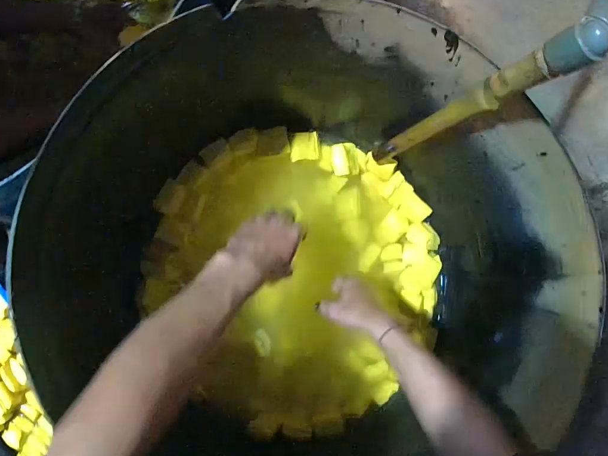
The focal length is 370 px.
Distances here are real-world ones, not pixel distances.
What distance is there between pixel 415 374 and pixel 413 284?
29.9 centimetres

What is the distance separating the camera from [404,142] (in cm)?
53.7

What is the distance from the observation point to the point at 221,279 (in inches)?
12.64

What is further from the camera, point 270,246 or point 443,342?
point 443,342

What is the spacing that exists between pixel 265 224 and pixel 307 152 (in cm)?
26.0

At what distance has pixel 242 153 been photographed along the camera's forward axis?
62.5cm

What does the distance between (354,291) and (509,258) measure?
255 mm

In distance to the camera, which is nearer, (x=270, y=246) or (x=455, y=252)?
(x=270, y=246)

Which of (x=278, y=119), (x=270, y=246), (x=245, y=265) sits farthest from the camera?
(x=278, y=119)

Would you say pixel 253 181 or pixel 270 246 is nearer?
pixel 270 246

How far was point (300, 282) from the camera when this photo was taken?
664mm

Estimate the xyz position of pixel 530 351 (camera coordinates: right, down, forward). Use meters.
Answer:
(0.329, 0.167, 0.435)

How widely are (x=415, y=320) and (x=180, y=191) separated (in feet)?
1.572

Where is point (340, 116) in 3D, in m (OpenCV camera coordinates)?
(0.071, -0.216, 0.688)

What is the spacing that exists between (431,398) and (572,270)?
0.263 m

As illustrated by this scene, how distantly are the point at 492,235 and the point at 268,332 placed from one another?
0.413m

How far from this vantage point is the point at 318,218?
690mm

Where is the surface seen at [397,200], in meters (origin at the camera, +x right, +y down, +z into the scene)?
(0.174, -0.052, 0.671)

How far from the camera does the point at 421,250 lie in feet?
2.176

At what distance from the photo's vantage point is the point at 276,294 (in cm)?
64.3

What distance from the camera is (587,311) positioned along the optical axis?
0.361m

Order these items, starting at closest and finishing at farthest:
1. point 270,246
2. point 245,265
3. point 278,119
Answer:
point 245,265 → point 270,246 → point 278,119

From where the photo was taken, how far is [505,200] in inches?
19.15
